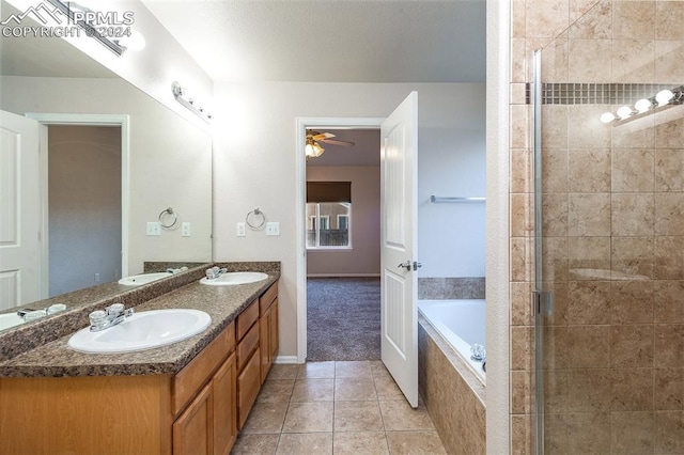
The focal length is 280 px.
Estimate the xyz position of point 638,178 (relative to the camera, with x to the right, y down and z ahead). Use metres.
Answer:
(1.07, -0.17, 1.02)

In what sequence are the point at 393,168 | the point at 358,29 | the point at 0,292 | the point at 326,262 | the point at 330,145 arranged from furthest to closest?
1. the point at 326,262
2. the point at 330,145
3. the point at 393,168
4. the point at 358,29
5. the point at 0,292

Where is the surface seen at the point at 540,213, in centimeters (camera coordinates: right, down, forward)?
(70, -5, 100)

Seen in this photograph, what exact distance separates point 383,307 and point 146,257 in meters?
1.76

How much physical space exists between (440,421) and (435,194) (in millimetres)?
1702

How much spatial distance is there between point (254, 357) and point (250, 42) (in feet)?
6.94

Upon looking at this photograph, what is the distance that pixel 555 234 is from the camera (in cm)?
101

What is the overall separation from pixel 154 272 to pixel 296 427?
1.28m

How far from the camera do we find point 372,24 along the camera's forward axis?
1762 millimetres

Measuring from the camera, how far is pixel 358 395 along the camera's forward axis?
203 centimetres

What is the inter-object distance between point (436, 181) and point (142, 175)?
2.19 metres

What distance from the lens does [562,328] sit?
101 cm

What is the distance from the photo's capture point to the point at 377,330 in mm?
3229

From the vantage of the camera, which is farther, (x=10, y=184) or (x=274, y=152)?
(x=274, y=152)

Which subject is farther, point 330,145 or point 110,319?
point 330,145

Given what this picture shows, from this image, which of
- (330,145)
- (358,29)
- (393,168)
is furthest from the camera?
(330,145)

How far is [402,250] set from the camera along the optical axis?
2.04m

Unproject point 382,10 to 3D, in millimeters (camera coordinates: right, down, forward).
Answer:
(233, -1264, 1651)

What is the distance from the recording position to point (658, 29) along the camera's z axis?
96 cm

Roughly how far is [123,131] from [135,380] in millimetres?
1199

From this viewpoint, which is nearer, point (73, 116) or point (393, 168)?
point (73, 116)

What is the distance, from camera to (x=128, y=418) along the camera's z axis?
888 mm

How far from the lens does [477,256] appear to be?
2578 millimetres
